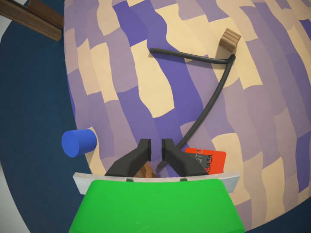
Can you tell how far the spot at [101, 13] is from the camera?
Approximately 0.210 meters.
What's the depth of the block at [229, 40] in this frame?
Somewhere near 0.142 meters.
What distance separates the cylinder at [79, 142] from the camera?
Somewhere near 0.168 meters.
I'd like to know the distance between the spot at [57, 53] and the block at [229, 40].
Straight line: 1.897 meters.
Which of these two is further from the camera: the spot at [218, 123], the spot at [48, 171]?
The spot at [48, 171], I'd say.
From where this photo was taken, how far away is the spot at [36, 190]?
It's 1.527 meters away.
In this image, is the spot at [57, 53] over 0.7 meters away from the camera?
Yes
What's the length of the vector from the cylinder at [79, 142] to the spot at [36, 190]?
Best guess: 2.517 meters.
